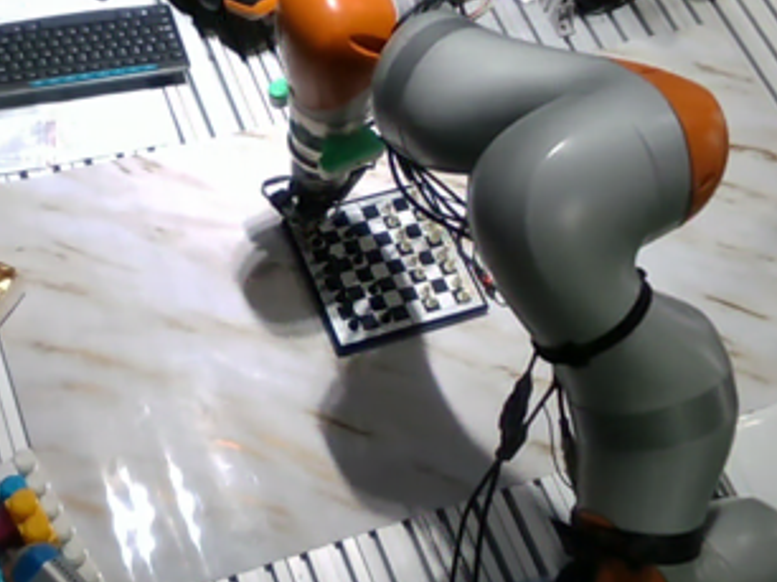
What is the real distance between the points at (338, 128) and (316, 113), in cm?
3.7
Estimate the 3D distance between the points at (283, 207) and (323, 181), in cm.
7.0
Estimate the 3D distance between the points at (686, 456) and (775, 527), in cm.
16.5
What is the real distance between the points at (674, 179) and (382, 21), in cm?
39.7
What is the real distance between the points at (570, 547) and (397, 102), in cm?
41.6
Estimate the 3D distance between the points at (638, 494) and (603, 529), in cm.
4.6
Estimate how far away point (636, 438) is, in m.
0.917
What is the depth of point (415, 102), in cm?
100.1
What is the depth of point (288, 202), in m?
1.438
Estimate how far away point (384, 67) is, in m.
1.038
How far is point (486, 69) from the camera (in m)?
0.973
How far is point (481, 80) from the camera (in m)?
0.973
